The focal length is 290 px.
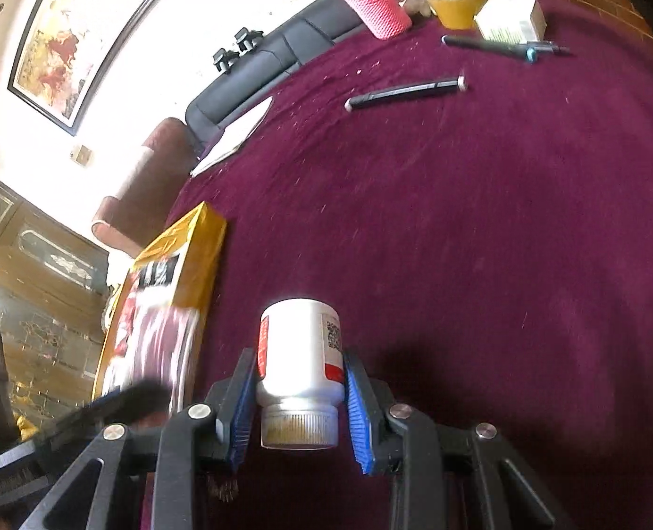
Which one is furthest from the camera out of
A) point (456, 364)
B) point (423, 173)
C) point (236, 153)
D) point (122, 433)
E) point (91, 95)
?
point (91, 95)

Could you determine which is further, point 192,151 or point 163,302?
point 192,151

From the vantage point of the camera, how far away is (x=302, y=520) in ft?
0.387

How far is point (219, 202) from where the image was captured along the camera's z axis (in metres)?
0.420

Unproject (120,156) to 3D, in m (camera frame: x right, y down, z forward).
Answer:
(-1.639, -0.924, 1.797)

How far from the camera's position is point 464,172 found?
0.577ft

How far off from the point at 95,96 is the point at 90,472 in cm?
239.0

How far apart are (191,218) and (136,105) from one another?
6.319 ft

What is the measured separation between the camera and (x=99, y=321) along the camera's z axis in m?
2.330

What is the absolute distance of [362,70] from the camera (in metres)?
0.368

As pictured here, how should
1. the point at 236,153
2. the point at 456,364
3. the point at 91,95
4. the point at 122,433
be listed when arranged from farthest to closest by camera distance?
the point at 91,95, the point at 236,153, the point at 456,364, the point at 122,433

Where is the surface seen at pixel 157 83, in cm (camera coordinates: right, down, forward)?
(-105.4, -121.8, 137.9)

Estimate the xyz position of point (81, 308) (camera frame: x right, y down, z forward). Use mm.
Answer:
(-2516, 411, 2189)

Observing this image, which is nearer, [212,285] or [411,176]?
[411,176]

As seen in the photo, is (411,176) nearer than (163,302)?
Yes

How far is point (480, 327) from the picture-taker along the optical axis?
0.415 ft

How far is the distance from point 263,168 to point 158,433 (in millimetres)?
367

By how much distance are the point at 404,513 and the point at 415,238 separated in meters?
0.156

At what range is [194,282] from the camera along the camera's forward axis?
27.9 centimetres

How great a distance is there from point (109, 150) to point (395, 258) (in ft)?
8.299

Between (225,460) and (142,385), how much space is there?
77 millimetres

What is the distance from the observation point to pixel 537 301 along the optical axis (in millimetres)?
113

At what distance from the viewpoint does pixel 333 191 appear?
25.2 centimetres
